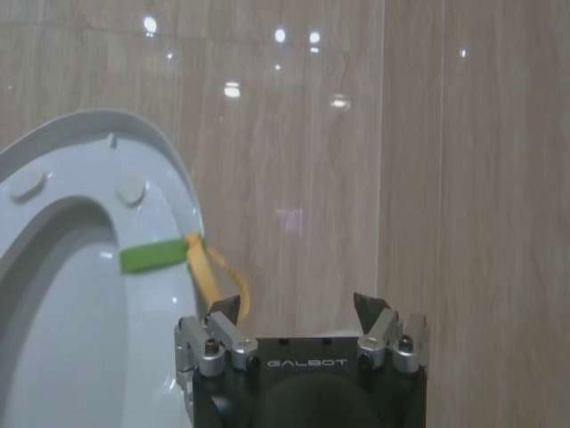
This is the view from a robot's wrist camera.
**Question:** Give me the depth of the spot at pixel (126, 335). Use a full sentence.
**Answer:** The distance from the camera to the spot at pixel (126, 335) is 36.6 centimeters.

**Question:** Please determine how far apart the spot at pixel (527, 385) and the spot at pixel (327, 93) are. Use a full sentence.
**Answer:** The spot at pixel (527, 385) and the spot at pixel (327, 93) are 54.5 centimeters apart.

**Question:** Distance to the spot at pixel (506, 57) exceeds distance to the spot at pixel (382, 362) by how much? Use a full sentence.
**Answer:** The range offset of the spot at pixel (506, 57) beyond the spot at pixel (382, 362) is 17.2 centimeters.

